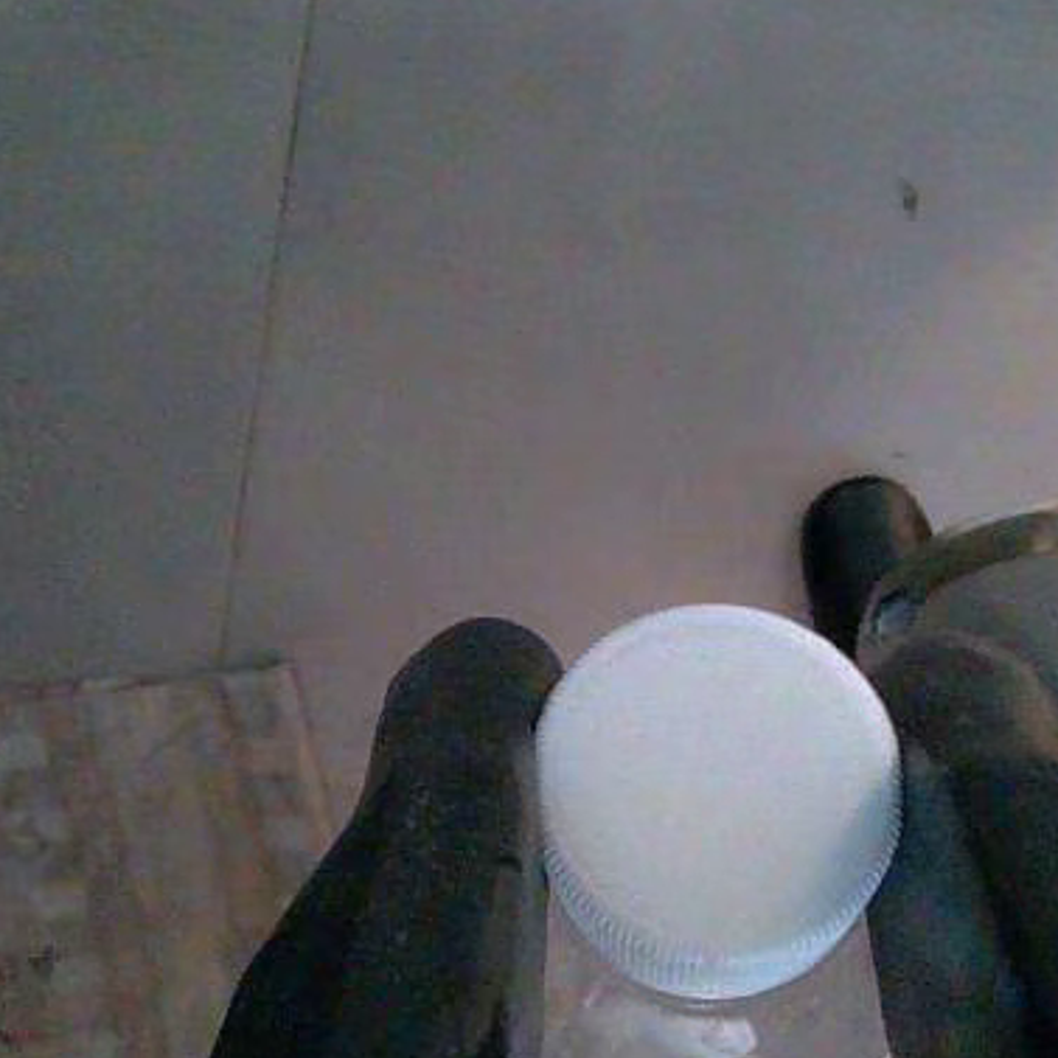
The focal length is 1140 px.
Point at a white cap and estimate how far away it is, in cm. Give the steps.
Pixel: (714, 747)
Edges: (707, 608), (735, 995)
Size in pixels = sqrt((735 - 707)^2 + (995 - 608)^2) = 388 px
Actual size ≈ 3.0 cm
Distance = focal length * actual size / size in pixels = 1140 * 3.0 / 388 = 8.8 cm
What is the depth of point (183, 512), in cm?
65.6
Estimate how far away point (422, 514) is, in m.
0.640
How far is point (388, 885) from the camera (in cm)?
6.6
